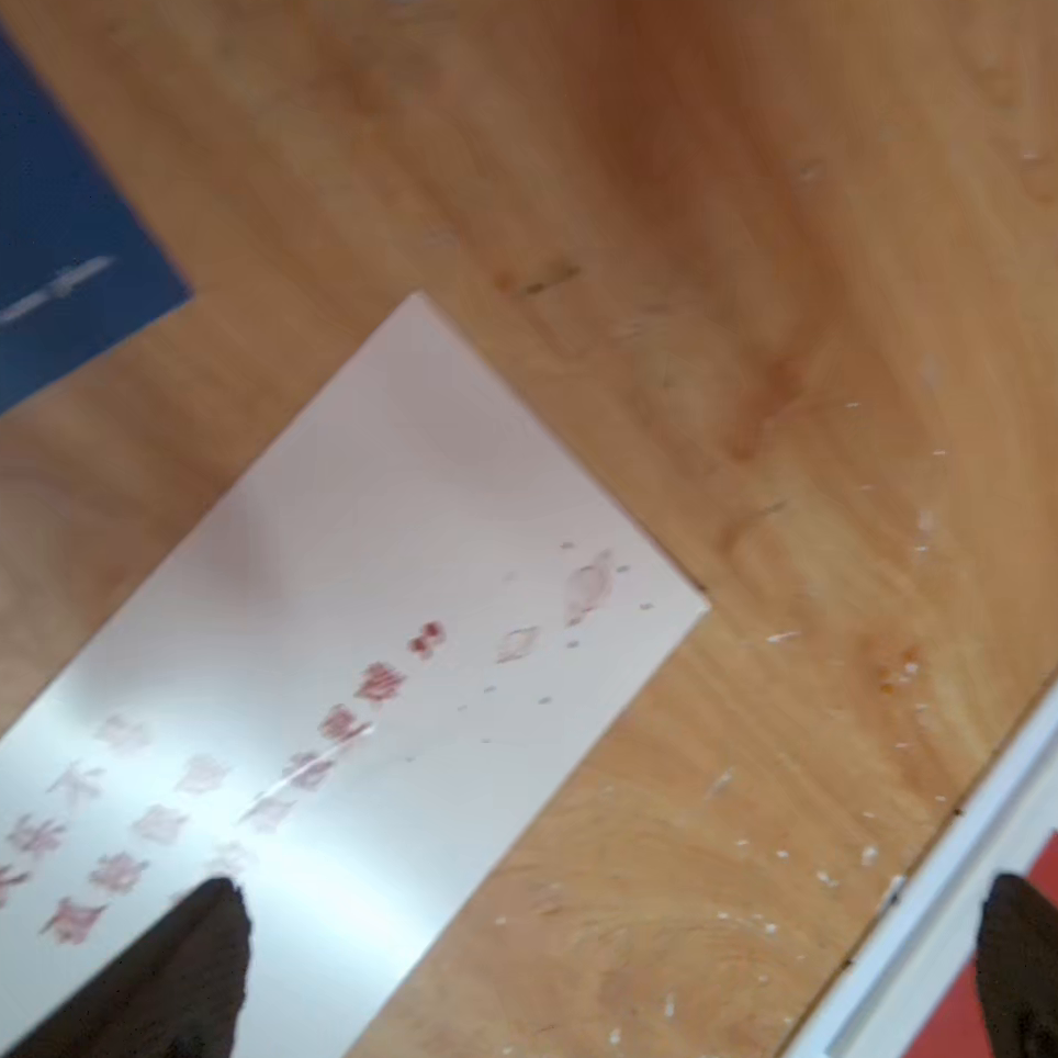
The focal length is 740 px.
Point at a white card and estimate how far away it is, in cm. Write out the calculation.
Pixel: (324, 718)
Edges: (95, 636), (431, 944)
Size in pixels = sqrt((431 - 95)^2 + (944 - 636)^2) = 456 px
Real size: about 9.2 cm
Distance = focal length * real size / size in pixels = 740 * 9.2 / 456 = 14.9 cm
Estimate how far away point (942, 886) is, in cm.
24.2
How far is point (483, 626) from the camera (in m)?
0.151
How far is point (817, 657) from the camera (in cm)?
19.4
